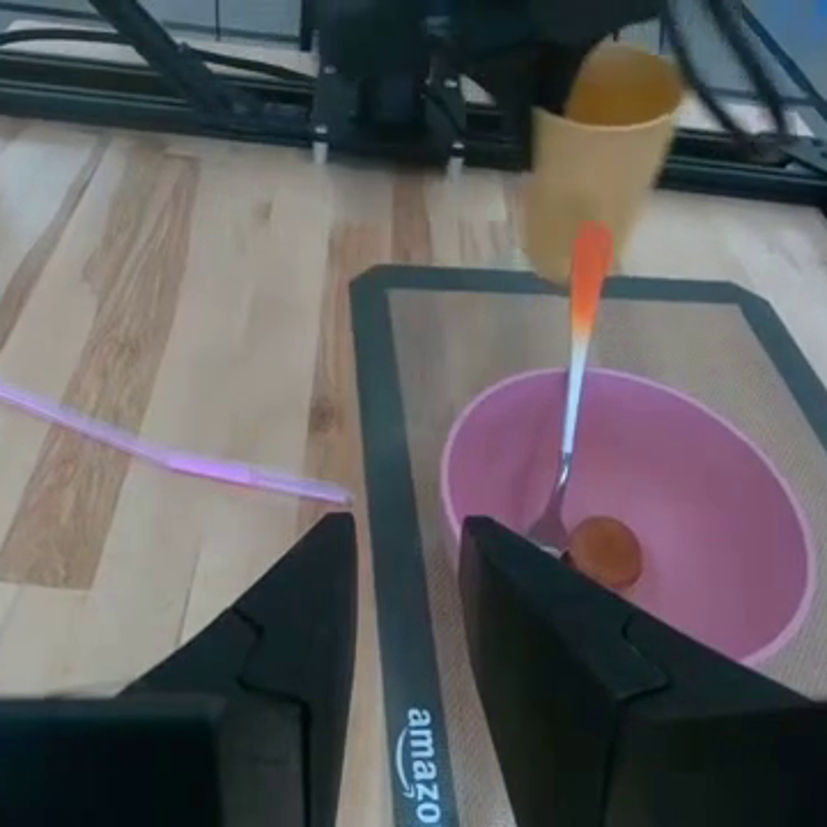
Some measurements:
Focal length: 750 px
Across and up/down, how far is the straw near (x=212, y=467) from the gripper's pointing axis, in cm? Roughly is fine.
left 8cm, down 10cm
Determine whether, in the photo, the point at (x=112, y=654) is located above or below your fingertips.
below
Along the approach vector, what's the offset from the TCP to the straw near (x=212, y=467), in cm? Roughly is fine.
about 25cm
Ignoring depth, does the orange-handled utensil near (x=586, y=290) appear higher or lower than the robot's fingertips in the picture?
higher
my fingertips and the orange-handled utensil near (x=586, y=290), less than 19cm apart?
no
